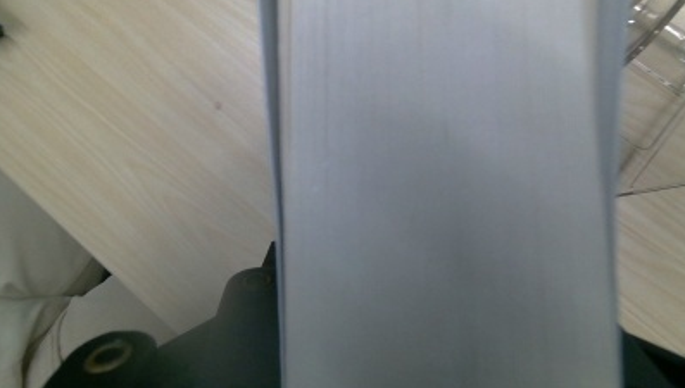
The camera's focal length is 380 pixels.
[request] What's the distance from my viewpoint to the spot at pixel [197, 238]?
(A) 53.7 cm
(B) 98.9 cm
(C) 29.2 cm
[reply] (C)
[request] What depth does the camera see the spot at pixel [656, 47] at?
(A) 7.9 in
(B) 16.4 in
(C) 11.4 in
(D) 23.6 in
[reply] (C)
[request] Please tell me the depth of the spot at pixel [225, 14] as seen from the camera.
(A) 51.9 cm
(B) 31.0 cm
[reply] (B)
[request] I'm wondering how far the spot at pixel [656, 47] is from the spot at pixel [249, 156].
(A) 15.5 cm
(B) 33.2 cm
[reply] (B)
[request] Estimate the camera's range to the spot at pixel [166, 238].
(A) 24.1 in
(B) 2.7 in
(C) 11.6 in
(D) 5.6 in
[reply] (C)
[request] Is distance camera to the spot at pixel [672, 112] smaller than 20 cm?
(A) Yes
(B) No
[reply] (B)
